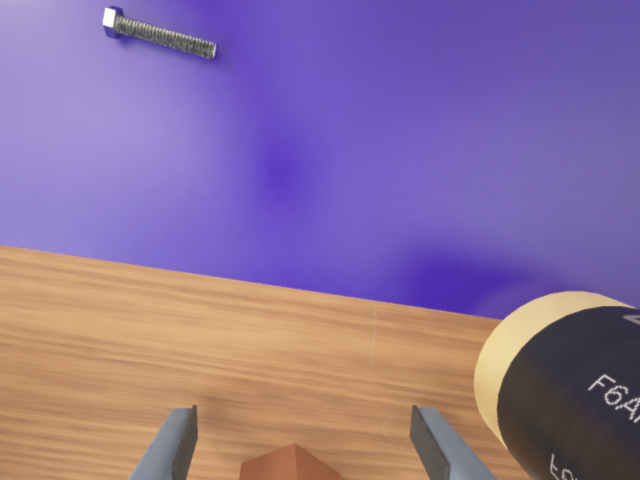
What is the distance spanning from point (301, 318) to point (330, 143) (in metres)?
0.061

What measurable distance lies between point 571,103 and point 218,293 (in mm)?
132

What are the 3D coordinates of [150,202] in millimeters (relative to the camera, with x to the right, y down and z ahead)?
(-57, -13, 121)

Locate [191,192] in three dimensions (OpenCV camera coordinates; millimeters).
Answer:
(-43, -16, 122)

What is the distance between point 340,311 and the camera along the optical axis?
13.5 cm

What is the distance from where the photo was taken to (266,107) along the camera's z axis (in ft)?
0.395

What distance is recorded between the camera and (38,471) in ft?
0.440

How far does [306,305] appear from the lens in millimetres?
134

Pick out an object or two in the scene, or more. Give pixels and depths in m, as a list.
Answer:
- bolt (154, 34): 0.107 m

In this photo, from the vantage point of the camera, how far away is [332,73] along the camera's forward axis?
0.397 ft

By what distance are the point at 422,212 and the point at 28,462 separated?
0.173 m

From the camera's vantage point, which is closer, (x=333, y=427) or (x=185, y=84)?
(x=185, y=84)

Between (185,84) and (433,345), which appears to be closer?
(185,84)

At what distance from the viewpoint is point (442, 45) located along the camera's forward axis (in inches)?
4.86

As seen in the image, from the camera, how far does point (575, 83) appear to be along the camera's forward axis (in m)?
0.130

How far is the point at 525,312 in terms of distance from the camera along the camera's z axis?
139 mm

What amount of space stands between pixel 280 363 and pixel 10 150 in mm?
116
